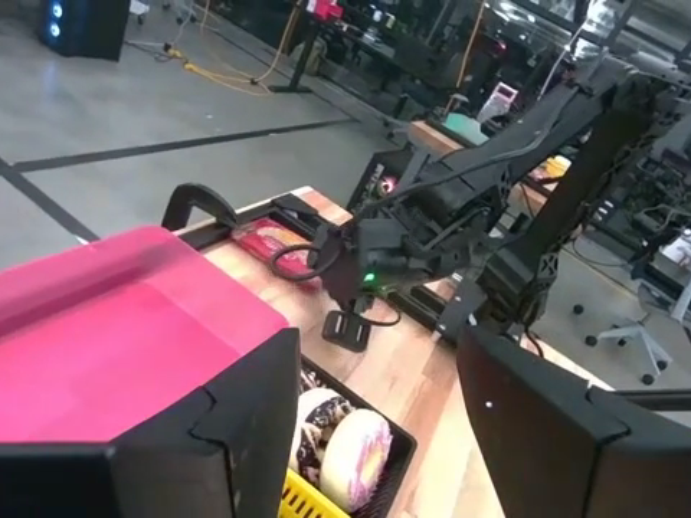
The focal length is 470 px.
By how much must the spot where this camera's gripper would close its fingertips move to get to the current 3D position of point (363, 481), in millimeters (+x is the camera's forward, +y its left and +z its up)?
(249, -4, -152)

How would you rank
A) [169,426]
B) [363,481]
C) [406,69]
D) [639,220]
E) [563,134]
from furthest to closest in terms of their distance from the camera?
[406,69] > [639,220] > [563,134] > [363,481] > [169,426]

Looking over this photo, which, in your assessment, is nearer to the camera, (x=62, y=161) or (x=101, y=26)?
(x=62, y=161)

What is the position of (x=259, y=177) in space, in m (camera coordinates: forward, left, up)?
(2.968, 0.546, 0.517)

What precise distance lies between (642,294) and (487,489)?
10.170ft

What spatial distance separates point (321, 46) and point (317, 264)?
17.528 ft

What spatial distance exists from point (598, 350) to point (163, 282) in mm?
3106

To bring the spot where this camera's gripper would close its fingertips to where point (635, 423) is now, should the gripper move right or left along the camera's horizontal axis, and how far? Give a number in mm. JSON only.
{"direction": "right", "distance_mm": 30}

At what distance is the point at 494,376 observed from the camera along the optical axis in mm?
87

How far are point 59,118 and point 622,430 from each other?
2.98 metres

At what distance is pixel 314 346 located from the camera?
546 millimetres

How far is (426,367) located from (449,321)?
0.10m

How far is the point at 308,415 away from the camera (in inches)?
14.40

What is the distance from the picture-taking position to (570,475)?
64 millimetres

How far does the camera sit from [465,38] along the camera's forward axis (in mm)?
4102

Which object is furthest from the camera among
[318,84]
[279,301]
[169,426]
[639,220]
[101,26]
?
[318,84]

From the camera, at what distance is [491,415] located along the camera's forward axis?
0.289ft

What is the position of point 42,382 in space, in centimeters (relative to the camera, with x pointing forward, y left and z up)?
(36.7, 24.3, -9.8)

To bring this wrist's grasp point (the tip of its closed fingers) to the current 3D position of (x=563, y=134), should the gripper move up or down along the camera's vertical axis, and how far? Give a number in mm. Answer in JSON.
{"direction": "up", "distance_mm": 140}

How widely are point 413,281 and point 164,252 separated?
0.26 m

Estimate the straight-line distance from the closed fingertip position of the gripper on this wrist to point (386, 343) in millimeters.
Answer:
514

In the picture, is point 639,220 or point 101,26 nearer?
point 639,220

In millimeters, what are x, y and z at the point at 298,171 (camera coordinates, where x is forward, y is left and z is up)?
(3307, 332, 615)

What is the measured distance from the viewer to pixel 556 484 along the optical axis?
0.07 m

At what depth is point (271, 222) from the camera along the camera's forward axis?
0.72 metres

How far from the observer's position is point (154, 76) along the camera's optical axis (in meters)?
3.58

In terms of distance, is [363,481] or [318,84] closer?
[363,481]
